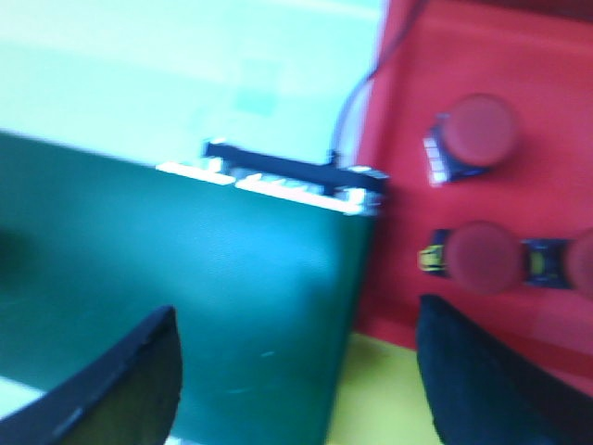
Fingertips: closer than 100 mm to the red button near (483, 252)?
No.
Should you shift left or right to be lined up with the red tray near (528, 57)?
Right, that's it.
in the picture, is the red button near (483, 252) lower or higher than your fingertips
In the picture, the red button near (483, 252) appears higher than the fingertips.
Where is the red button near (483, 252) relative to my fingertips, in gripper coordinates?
It's 9.2 cm to the right, 3.0 cm down and 11.3 cm forward in the gripper's frame.
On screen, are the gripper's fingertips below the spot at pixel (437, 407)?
No.
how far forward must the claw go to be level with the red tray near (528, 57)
That'd be 23.0 cm.
